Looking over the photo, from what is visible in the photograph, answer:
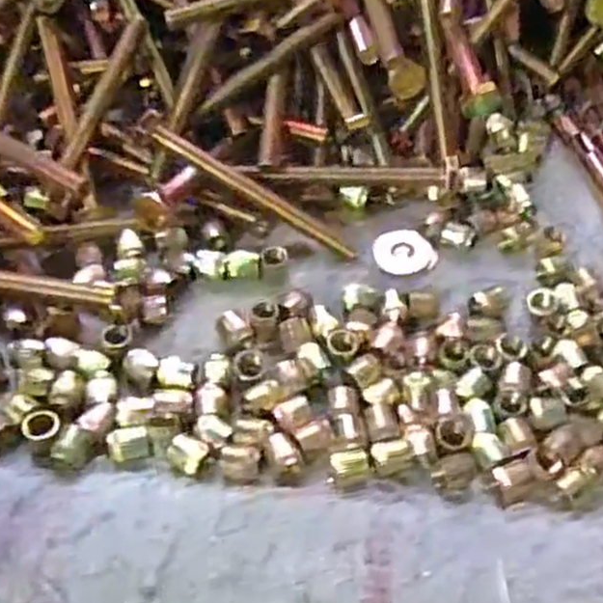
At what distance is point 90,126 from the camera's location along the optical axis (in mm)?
331

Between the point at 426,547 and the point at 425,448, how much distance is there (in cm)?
3.5

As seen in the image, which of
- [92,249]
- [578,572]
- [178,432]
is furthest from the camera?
[92,249]

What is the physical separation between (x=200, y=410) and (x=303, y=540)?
59 millimetres

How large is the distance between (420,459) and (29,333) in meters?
0.155

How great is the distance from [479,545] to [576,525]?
3.6 centimetres

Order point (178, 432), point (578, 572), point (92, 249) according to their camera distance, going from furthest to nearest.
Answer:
point (92, 249) → point (178, 432) → point (578, 572)

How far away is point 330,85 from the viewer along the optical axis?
1.119 ft

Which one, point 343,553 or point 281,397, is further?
point 281,397

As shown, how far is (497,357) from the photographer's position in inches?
11.25

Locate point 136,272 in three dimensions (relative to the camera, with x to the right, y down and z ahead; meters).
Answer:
(-0.068, -0.012, 0.311)

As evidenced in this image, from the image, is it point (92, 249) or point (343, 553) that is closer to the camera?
point (343, 553)

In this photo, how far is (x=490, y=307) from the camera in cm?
30.4

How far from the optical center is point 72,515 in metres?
0.246

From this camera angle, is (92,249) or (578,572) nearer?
(578,572)

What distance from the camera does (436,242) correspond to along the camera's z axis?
33.4 cm

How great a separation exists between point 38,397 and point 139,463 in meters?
0.045

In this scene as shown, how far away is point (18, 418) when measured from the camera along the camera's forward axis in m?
0.264

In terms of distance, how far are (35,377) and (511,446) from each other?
0.174 m

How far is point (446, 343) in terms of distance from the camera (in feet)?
0.948

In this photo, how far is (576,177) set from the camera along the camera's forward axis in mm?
357

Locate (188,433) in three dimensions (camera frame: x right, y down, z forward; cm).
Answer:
(-4.0, 4.6, 26.2)

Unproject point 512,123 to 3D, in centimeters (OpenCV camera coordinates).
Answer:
(10.5, -8.8, 37.1)
